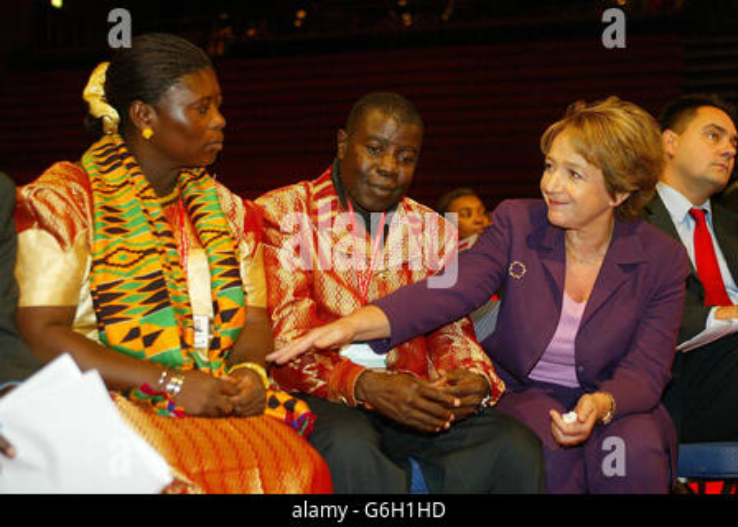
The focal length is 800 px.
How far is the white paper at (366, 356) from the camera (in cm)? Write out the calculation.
Edges: (341, 347), (387, 366)
Real span ≈ 15.4 cm
Span in the image = sqrt((387 - 341)^2 + (366 - 347)^2) = 50 px
Depth = focal length * real span / span in the image = 800 * 15.4 / 50 = 246.4 cm
